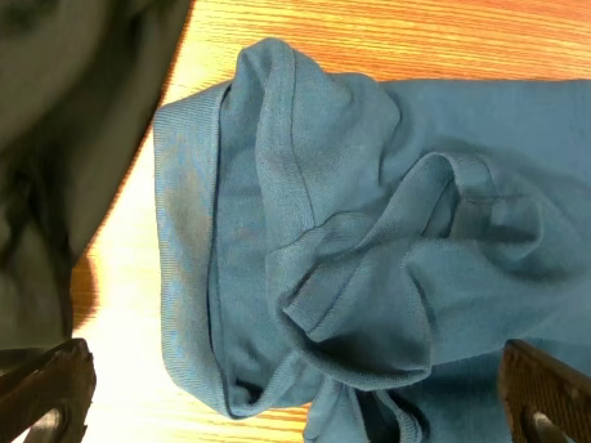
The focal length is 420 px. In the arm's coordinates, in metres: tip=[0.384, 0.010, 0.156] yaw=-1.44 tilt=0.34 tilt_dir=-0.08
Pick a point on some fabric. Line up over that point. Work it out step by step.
Fabric: at (408, 222)
Going straight down, the gripper lands at: (280, 242)
Offset right in the image ~ 0.072 m
Offset up in the image ~ 0.011 m
Image right, in the arm's axes = (cos(yaw), sin(yaw)) = (cos(-1.44), sin(-1.44)) = (0.130, -0.991)
Image up, in the arm's axes = (-sin(yaw), cos(yaw)) = (0.991, 0.130)
Move = offset right * image right + offset up * image up = 0.072 * (0.130, -0.991) + 0.011 * (0.991, 0.130) = (0.020, -0.070) m
New position = tip + move = (0.384, 0.010) + (0.020, -0.070) = (0.404, -0.060) m
Distance to move = sqrt(0.020**2 + (-0.070)**2) = 0.073 m
Lined up already (within 0.02 m)? 0.073 >= 0.02, so no
